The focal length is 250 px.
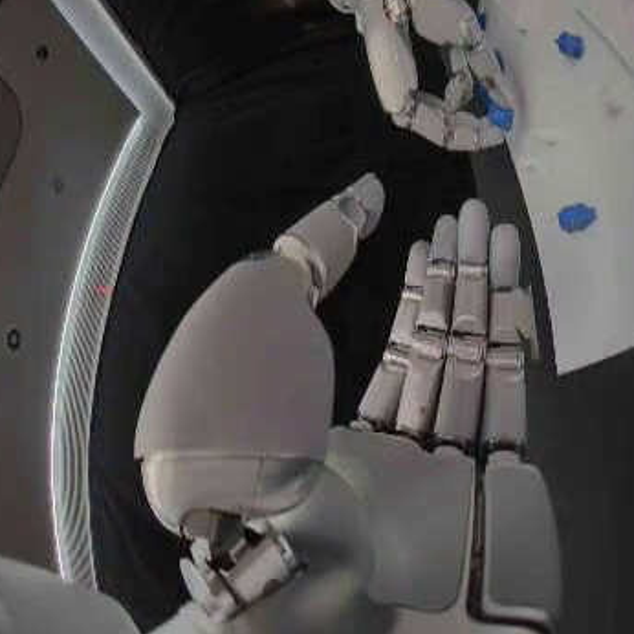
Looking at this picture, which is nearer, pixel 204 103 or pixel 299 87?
pixel 299 87

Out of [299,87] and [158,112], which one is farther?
[158,112]

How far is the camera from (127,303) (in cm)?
131.8

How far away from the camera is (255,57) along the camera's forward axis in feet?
4.598

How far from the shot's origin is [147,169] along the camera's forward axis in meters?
1.653

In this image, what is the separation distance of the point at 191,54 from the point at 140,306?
1.538 metres

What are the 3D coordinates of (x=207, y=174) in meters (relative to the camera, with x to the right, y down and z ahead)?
(-0.650, -0.642, 1.300)

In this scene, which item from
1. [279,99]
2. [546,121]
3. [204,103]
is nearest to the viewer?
[546,121]

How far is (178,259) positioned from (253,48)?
1295 millimetres

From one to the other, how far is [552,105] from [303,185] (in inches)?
37.36

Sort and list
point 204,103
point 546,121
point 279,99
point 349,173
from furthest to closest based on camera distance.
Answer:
1. point 204,103
2. point 279,99
3. point 349,173
4. point 546,121

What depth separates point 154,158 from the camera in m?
1.700

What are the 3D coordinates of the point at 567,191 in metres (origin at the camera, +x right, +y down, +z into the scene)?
(0.194, -0.074, 0.122)

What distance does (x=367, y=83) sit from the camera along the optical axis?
0.992m

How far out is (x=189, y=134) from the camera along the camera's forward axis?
1.586m

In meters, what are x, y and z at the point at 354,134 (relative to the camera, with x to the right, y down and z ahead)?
(0.150, -0.619, 0.942)

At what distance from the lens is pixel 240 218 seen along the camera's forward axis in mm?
1078

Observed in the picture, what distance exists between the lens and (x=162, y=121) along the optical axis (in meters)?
1.697

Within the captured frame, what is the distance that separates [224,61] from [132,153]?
905mm

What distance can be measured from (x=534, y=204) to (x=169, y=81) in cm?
253.9

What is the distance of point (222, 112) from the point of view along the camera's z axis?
4.808 feet

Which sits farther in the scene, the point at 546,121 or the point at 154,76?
the point at 154,76

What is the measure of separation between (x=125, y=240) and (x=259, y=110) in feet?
3.993
